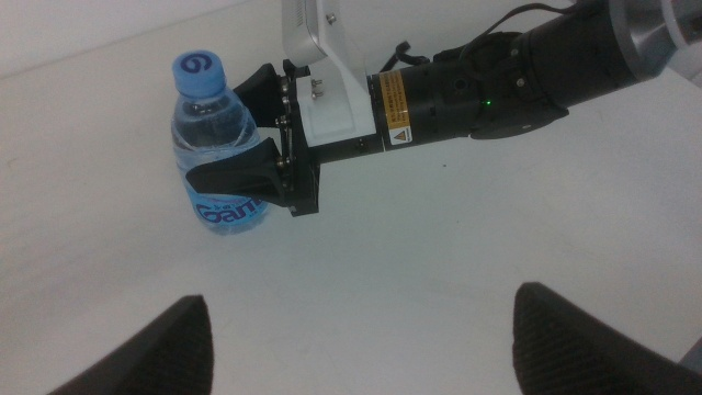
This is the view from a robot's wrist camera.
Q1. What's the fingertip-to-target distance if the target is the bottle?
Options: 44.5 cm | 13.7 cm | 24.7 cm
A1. 24.7 cm

